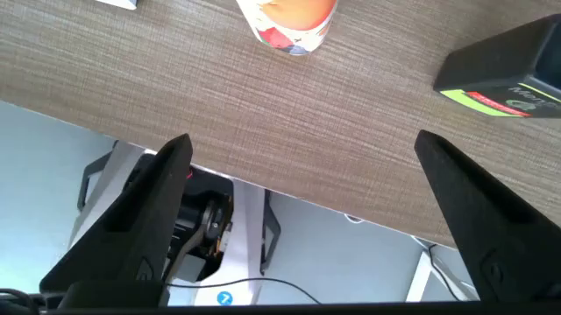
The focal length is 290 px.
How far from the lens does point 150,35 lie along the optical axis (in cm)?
24.2

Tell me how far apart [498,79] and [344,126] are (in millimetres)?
109

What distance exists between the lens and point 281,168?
0.824 ft

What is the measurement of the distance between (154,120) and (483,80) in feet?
0.81

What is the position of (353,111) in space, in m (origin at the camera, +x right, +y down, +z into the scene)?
(0.064, -0.037, 0.241)

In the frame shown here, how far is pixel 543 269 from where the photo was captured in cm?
6.4

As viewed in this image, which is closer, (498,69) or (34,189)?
(498,69)

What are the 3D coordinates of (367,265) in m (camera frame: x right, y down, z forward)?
(0.361, 0.445, 1.148)

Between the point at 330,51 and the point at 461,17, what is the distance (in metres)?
0.11

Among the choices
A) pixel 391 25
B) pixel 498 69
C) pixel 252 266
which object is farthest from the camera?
pixel 252 266

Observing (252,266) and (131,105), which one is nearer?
(131,105)

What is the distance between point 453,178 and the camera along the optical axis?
99 millimetres

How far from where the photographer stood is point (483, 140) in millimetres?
239

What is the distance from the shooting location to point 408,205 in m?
0.25

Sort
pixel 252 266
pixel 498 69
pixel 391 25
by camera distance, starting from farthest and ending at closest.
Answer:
pixel 252 266 > pixel 391 25 > pixel 498 69

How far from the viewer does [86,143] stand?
113.3 centimetres

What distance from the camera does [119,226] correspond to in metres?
0.08

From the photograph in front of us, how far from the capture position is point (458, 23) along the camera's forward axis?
0.747 feet

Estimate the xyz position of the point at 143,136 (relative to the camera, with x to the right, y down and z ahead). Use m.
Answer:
(-0.120, -0.017, 0.254)

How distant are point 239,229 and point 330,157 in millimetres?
608

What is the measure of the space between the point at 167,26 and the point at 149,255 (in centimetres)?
21.7

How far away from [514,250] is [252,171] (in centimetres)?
19.9

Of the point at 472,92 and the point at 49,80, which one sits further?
the point at 49,80
